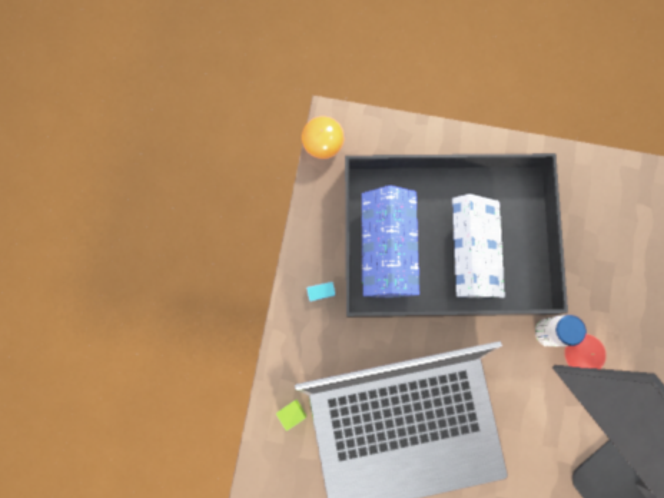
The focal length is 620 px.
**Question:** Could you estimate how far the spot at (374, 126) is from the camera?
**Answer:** 1253 mm.

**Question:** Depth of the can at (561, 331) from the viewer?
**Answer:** 1043 mm.

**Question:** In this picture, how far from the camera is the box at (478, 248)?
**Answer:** 1126 mm.

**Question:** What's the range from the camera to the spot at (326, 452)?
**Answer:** 1148 mm.

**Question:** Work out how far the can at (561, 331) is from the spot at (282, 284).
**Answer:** 517 mm.

